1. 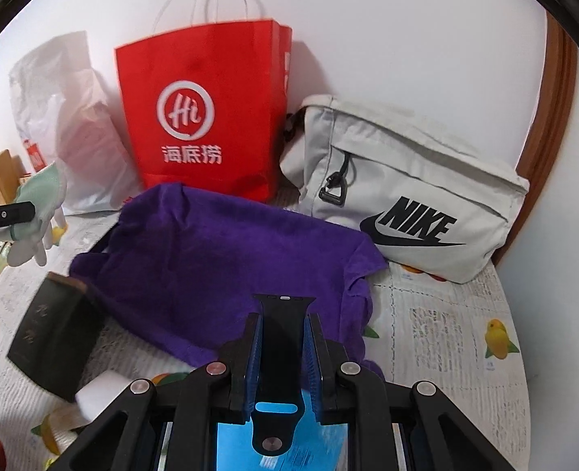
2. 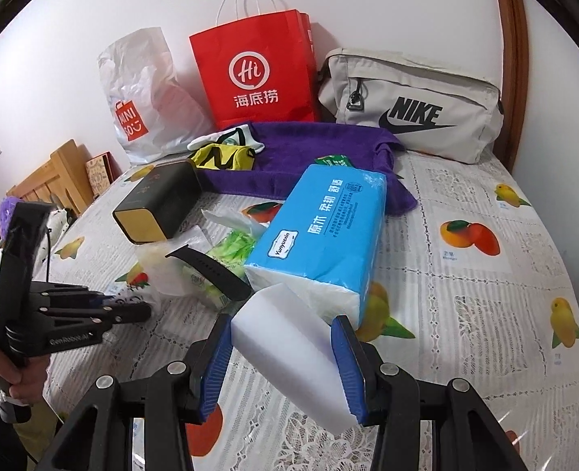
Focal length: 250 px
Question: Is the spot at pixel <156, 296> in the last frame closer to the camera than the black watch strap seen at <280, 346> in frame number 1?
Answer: No

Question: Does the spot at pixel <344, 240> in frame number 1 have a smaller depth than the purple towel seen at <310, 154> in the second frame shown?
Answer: Yes

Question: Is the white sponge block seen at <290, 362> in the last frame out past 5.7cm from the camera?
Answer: Yes

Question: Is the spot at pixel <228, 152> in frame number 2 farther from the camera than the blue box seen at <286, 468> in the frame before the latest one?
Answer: Yes

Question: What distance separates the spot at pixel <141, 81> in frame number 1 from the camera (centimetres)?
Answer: 25.0cm

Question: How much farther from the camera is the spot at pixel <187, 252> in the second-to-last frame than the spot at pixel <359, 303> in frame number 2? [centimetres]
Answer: 14.2cm

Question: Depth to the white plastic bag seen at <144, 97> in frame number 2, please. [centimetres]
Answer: 40.0cm

